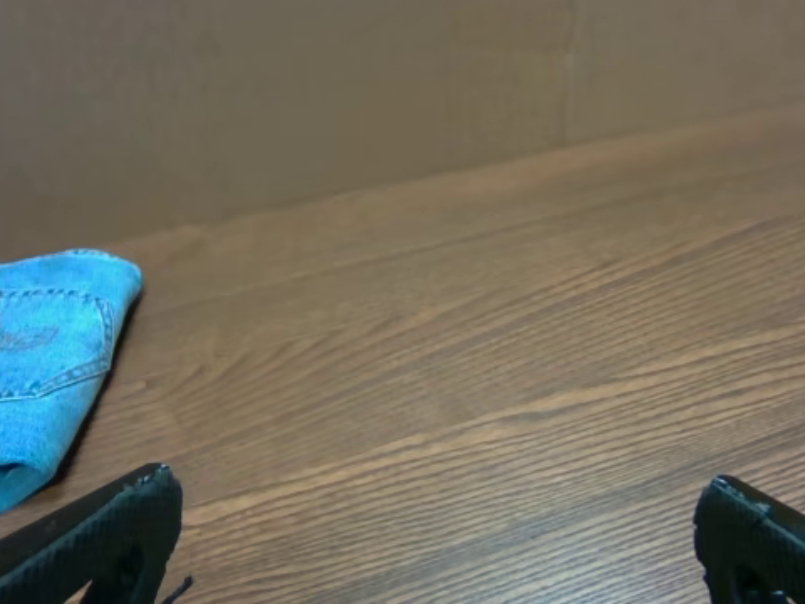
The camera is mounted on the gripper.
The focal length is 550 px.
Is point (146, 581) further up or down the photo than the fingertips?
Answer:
Point (146, 581) is further down in the photo.
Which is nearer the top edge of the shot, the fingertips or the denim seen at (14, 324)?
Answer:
The denim seen at (14, 324) is closer to the top edge than the fingertips.
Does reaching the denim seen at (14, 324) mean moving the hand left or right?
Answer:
Left.
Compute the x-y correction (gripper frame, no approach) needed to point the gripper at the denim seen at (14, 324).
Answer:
Move 11.3 inches to the left and 3.9 inches down.
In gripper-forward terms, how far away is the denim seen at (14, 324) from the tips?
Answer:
Roughly 9.7 inches ahead of the tips.
